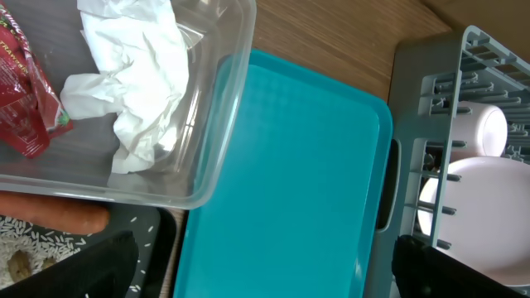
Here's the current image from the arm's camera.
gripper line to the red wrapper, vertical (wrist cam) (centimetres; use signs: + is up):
0.2
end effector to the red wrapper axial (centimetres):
13.4
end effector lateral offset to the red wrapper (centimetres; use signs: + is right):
-18.6
